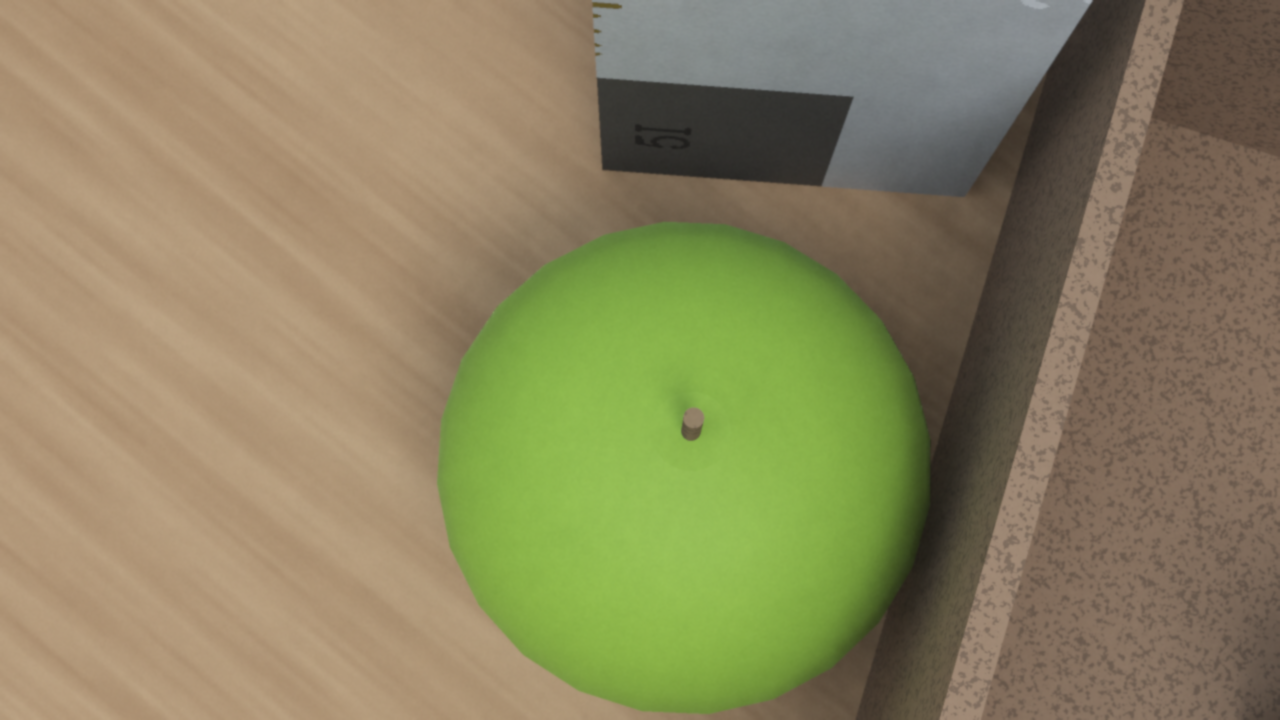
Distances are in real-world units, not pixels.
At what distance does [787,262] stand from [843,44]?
29 mm

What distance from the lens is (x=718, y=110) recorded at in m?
0.254

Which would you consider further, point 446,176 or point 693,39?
point 446,176

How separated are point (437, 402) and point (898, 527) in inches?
3.41

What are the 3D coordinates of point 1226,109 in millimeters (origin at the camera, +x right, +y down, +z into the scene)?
(93, -40, 275)

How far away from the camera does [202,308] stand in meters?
0.283

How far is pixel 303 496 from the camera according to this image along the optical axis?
0.277 metres

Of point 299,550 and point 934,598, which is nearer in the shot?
point 934,598

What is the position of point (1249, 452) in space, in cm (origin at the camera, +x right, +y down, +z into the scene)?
(9.7, 1.5, 27.6)

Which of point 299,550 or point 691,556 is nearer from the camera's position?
point 691,556

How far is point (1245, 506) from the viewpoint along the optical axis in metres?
0.274

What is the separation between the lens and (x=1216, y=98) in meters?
0.272

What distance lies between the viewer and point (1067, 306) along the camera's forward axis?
0.678 feet

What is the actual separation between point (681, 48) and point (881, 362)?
0.163 ft

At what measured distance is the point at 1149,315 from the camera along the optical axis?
280 mm

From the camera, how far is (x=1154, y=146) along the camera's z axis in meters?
0.286

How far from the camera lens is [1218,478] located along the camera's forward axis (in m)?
0.275

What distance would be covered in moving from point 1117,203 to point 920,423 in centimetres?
4.2

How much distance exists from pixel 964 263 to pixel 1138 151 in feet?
0.248

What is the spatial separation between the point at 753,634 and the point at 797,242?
0.284 ft

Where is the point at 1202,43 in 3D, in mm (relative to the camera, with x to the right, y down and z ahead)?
(83, -47, 256)
